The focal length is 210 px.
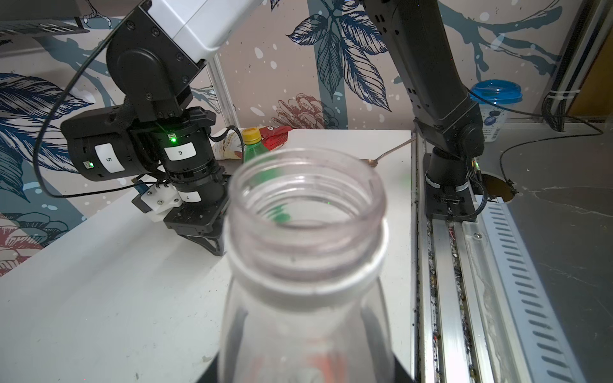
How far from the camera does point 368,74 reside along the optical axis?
24.99 inches

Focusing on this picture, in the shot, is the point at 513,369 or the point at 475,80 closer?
the point at 513,369

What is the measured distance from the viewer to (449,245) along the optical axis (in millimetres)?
324

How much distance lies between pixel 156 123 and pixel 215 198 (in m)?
0.10

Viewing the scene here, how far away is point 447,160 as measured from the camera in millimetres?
378

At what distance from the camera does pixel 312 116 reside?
78.7 cm

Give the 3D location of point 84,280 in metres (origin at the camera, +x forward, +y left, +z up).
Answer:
(0.372, 0.383, -0.151)

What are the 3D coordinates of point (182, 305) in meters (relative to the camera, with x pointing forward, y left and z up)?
(0.308, 0.176, -0.159)

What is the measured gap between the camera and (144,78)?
0.620 feet

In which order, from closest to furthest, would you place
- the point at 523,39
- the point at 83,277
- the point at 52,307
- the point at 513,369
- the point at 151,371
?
the point at 513,369
the point at 151,371
the point at 52,307
the point at 83,277
the point at 523,39

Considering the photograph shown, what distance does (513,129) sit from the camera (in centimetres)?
54.5

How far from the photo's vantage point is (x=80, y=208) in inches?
20.99

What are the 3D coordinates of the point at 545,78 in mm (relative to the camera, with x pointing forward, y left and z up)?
(521, -584, 245)

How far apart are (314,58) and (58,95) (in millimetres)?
639

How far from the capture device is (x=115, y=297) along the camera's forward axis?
1.100 ft

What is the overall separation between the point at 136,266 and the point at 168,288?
99 millimetres

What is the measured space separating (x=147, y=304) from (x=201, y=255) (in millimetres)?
93

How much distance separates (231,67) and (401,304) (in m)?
0.87

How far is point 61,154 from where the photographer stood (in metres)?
0.50

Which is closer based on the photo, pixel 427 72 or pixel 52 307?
pixel 427 72

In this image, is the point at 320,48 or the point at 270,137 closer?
the point at 270,137

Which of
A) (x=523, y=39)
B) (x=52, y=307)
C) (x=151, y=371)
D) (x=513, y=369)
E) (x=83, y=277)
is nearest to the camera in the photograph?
(x=513, y=369)

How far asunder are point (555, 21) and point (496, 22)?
0.11 meters
